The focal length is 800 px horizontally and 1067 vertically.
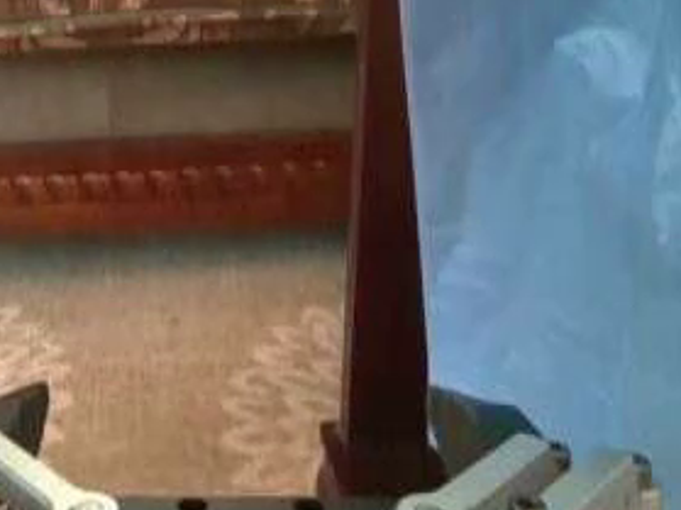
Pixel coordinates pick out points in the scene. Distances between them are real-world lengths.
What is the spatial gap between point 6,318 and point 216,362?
26.1 cm

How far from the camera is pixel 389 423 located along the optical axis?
65.3 cm

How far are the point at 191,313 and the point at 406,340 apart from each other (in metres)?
0.385

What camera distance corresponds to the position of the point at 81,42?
785mm

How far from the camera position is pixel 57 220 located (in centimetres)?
89.0

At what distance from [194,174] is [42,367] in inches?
9.44

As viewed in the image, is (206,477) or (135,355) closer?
(206,477)

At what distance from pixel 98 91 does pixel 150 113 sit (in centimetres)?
6.4

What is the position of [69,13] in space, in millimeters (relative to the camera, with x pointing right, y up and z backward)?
(-274, 183, -762)

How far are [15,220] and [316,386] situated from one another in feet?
1.219

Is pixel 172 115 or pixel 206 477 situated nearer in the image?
pixel 206 477

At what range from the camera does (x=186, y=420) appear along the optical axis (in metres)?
0.791

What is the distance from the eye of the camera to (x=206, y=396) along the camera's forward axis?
0.827 meters

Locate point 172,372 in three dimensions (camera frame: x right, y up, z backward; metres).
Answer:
(-0.182, -0.095, -0.850)

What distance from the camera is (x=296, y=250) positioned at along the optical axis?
1080 millimetres

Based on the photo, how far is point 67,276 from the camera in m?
0.980

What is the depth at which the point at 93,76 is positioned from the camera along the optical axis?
85.7cm

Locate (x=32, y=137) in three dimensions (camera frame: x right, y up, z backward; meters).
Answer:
(-0.355, 0.100, -0.870)

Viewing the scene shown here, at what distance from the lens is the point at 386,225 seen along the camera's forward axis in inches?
23.88

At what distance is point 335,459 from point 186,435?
0.614 ft
